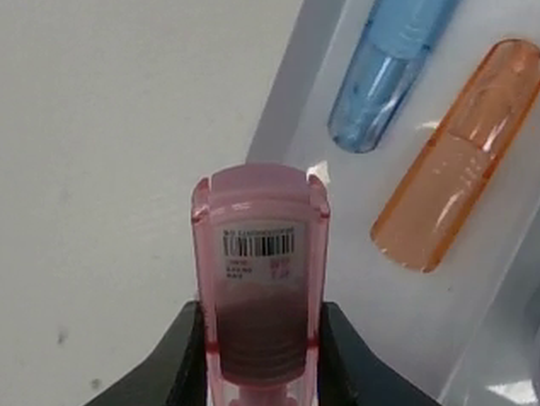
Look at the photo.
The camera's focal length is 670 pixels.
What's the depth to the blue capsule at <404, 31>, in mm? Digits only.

227

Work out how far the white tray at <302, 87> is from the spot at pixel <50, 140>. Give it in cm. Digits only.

12.1

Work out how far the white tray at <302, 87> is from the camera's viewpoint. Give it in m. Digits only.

0.248

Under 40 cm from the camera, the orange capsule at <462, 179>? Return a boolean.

True

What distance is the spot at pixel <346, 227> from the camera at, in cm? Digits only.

25.4

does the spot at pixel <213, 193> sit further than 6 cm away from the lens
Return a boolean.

True

